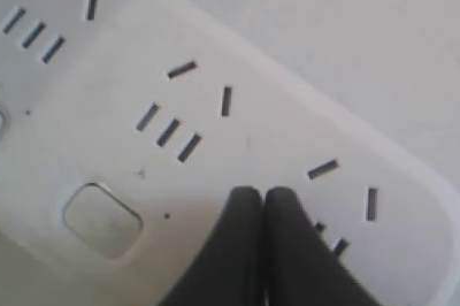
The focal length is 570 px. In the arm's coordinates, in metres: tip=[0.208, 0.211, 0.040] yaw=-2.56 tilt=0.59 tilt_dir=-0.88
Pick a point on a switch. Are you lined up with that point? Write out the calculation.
Switch: at (101, 220)
Going straight down, the gripper lands at: (261, 258)
Offset right in the picture ≈ -0.037 m
Offset up in the picture ≈ 0.008 m
Picture right, in the arm's axes = (cos(yaw), sin(yaw)) = (cos(-2.56), sin(-2.56)) = (-0.836, -0.549)
Picture up, in the arm's axes = (-sin(yaw), cos(yaw)) = (0.549, -0.836)
Move = offset right * picture right + offset up * picture up = -0.037 * (-0.836, -0.549) + 0.008 * (0.549, -0.836) = (0.035, 0.014) m
New position = tip + move = (0.208, 0.211) + (0.035, 0.014) = (0.243, 0.225) m
Length of the move = sqrt(0.035^2 + 0.014^2) = 0.038 m
Lined up (within 0.02 m)? 0.038 >= 0.02, so no
